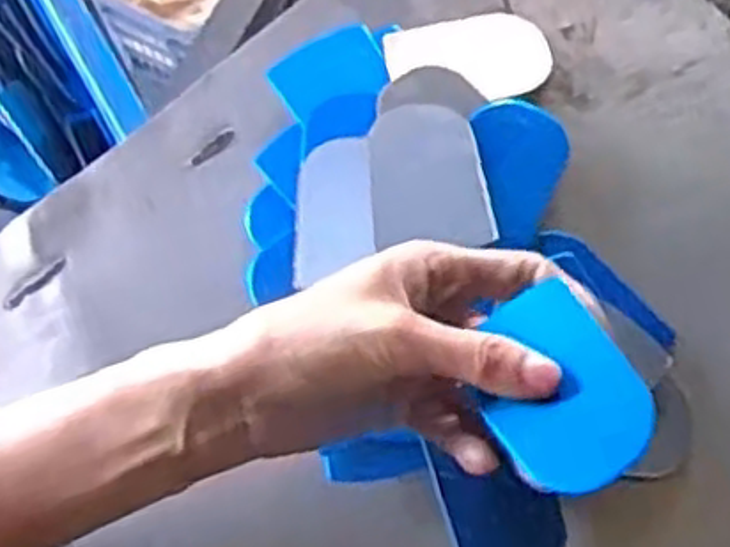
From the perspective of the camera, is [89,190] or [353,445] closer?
[353,445]

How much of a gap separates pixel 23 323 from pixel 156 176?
3.26 inches

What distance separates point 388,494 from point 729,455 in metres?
0.129

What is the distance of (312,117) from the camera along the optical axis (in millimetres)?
461

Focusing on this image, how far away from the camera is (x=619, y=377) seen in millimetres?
327

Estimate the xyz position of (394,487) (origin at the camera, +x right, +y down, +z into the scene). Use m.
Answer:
(0.011, 0.079, 0.402)

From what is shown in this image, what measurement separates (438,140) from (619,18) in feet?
0.349

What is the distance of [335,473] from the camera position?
405 millimetres

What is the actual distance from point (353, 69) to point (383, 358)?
17.6 centimetres

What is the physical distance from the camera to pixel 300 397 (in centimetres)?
34.2

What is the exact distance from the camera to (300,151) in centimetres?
45.9

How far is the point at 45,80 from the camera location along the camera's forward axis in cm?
61.1

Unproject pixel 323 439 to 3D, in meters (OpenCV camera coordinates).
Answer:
(-0.013, 0.054, 0.353)

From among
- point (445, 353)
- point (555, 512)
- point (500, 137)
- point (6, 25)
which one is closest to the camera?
point (445, 353)

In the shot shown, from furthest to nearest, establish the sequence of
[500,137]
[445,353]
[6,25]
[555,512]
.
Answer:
[6,25] > [500,137] > [555,512] > [445,353]

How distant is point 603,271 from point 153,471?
0.620ft

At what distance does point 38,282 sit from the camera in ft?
1.512

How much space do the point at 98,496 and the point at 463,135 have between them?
198 millimetres

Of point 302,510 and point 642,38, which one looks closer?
point 302,510

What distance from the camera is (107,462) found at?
354 millimetres

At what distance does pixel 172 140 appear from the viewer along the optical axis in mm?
475

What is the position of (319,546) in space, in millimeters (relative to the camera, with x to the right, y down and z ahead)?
(-17, 101, 403)

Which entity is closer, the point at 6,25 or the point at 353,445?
the point at 353,445
